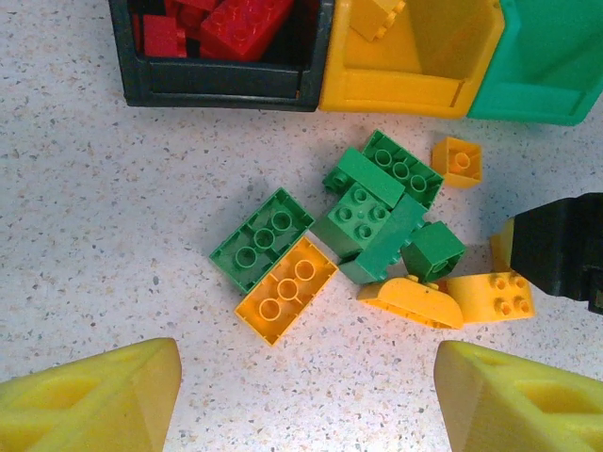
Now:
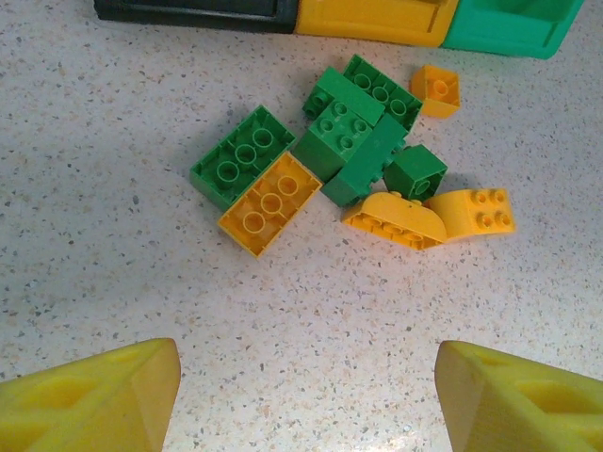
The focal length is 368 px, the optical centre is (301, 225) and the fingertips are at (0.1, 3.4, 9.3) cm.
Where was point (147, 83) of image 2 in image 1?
[171, 160]
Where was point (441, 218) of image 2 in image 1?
[458, 304]
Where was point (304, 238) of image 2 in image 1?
[319, 317]
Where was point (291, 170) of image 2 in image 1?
[309, 254]
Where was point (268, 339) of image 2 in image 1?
[280, 422]
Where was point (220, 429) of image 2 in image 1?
out of view
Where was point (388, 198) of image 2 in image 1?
[404, 284]
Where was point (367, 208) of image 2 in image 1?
[383, 295]
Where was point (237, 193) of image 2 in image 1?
[255, 280]
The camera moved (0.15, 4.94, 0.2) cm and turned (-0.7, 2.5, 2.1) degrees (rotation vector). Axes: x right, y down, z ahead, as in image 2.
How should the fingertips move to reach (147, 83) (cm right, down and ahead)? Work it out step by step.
In image 1: (171, 160)
Lens distortion: small
With the camera's turn undone = (171, 160) rotated by (0.7, -2.5, -2.1) degrees = (150, 159)
Parallax in y = 159 − 83 = 76 px
Pixels from centre = 159 − 225 = -66 px
Depth = (focal length × move down − pixels from centre × move ahead) ÷ parallax = (368 × 4.94 − (-66) × 0.2) ÷ 76 = (1817.92 − (-13.2)) ÷ 76 = 1831.12 ÷ 76 = 24.1 cm
Right of the camera ≈ -10.2 cm
Down from the camera ≈ -9.4 cm
From the fingertips = (right, down, depth) − fingertips = (-10.2, -9.4, 24.1) − (0.1, 3.4, 9.3) = (-10.3, -12.8, 14.8) cm
If I closed now, would that point be between the fingertips? no
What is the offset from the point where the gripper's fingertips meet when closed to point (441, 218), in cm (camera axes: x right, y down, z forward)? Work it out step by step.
In image 1: (458, 304)
Lens distortion: small
With the camera's turn undone = (458, 304) rotated by (0.7, -2.5, -2.1) degrees = (442, 293)
Parallax in y = 293 − 218 = 75 px
Pixels from centre = 293 − 225 = 68 px
Depth = (focal length × move down − pixels from centre × move ahead) ÷ parallax = (368 × 4.94 − 68 × 0.2) ÷ 75 = (1817.92 − 13.6) ÷ 75 = 1804.32 ÷ 75 = 24.1 cm
Right of the camera = (x − centre x) × depth ÷ focal length = (441 − 301) × 24.1 ÷ 368 = 9.2 cm
Down from the camera = (y − centre y) × depth ÷ focal length = (218 − 225) × 24.1 ÷ 368 = -0.5 cm
From the fingertips = (right, down, depth) − fingertips = (9.2, -0.5, 24.1) − (0.1, 3.4, 9.3) = (9.1, -3.9, 14.8) cm
If I closed now, would that point be between the fingertips? no
